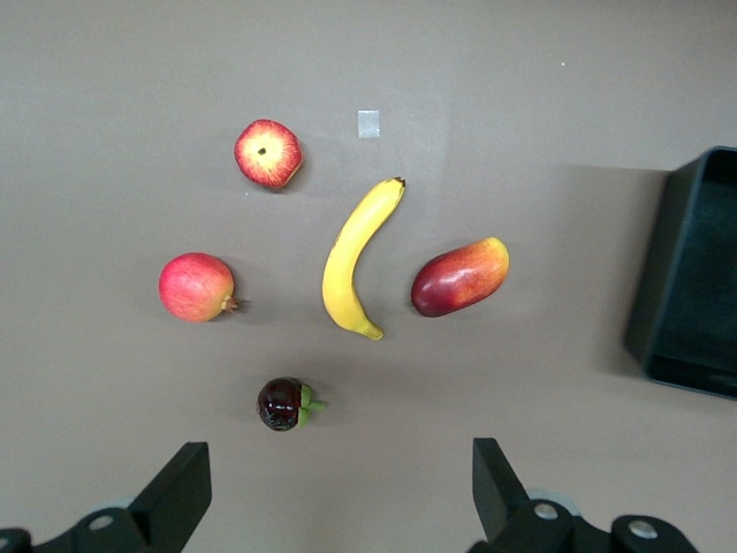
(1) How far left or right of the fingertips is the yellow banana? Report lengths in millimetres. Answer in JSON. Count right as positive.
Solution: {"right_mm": -25}
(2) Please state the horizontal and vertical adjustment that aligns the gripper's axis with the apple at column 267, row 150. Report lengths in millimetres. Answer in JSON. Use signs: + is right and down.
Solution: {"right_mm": -96, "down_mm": -169}
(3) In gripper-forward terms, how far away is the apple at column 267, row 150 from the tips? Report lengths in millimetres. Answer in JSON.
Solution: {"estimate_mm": 302}
